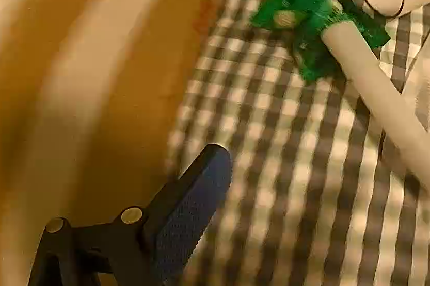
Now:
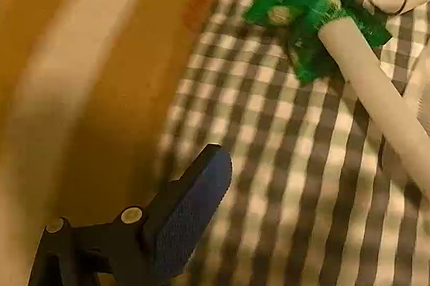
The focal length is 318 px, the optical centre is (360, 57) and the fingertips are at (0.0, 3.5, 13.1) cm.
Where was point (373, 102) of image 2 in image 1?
[373, 100]
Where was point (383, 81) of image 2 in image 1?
[383, 80]
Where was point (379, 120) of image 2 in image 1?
[379, 117]
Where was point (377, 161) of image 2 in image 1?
[378, 154]
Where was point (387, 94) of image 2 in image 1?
[387, 93]
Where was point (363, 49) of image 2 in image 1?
[364, 50]
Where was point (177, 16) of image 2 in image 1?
[187, 25]
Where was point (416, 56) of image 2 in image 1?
[413, 57]
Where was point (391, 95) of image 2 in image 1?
[390, 94]
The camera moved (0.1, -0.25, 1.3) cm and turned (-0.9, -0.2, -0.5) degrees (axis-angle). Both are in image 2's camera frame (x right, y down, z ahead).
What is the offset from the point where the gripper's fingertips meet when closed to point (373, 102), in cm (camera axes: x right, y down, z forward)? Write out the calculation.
In image 1: (373, 100)
Lens distortion: small
With the camera's turn undone = (373, 100) rotated by (0.9, 0.2, 0.5) degrees = (374, 95)
Shift in y = 95 - 102 = -7 px, too small to triangulate
Estimated depth: about 17.1 cm
Right of the camera = (x - centre x) * depth / focal length = (373 - 360) * 17.1 / 318 = 0.7 cm
Down from the camera = (y - centre y) * depth / focal length = (102 - 57) * 17.1 / 318 = 2.4 cm
Offset = (right, down, depth) - fingertips = (0.7, 2.4, 17.1) - (0.0, 3.5, 13.1) = (0.7, -1.1, 4.0) cm
Would the fingertips close on that exact spot? no
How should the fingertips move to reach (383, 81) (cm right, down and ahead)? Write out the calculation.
In image 1: (383, 80)
Lens distortion: small
With the camera's turn undone = (383, 80) rotated by (0.9, 0.2, 0.5) degrees = (384, 75)
Shift in y = 75 - 81 = -6 px, too small to triangulate
Estimated depth: about 17.5 cm
Right of the camera = (x - centre x) * depth / focal length = (383 - 360) * 17.5 / 318 = 1.3 cm
Down from the camera = (y - centre y) * depth / focal length = (81 - 57) * 17.5 / 318 = 1.3 cm
Offset = (right, down, depth) - fingertips = (1.3, 1.3, 17.5) - (0.0, 3.5, 13.1) = (1.3, -2.2, 4.4) cm
Would the fingertips close on that exact spot? no
